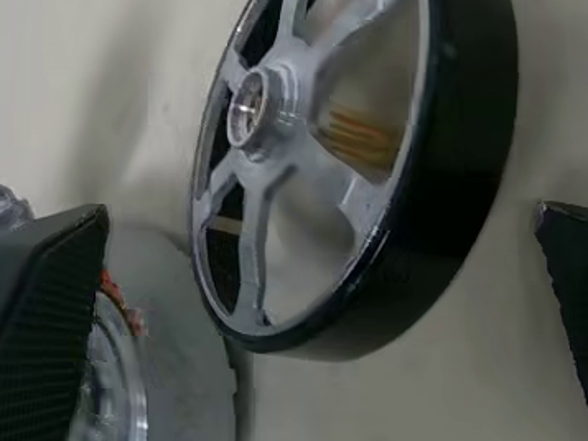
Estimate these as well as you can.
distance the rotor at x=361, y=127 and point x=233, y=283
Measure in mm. approximately 40 millimeters
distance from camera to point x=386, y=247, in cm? approximately 9.2 centimeters
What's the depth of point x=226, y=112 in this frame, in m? approximately 0.134 meters
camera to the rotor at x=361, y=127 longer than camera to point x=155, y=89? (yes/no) no
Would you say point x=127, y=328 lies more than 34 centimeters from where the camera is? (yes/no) no
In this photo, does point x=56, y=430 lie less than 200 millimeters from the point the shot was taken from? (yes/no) yes
